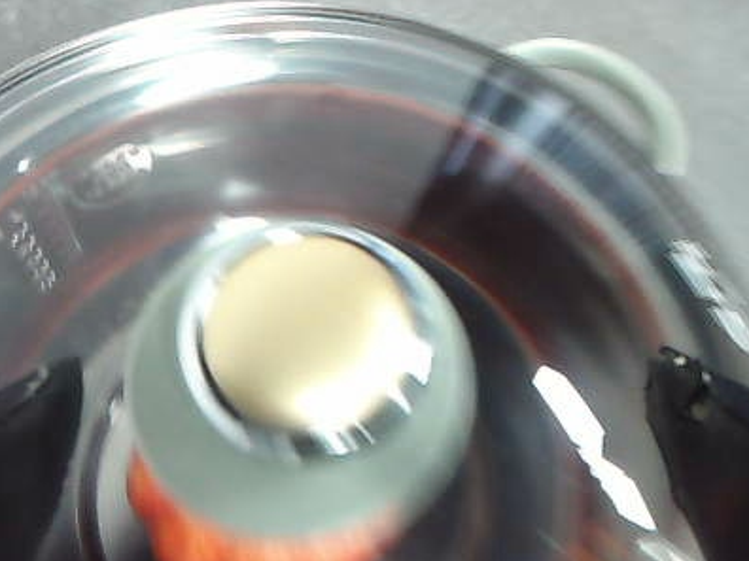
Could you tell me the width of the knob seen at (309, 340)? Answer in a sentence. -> The knob seen at (309, 340) has a width of 39 mm.
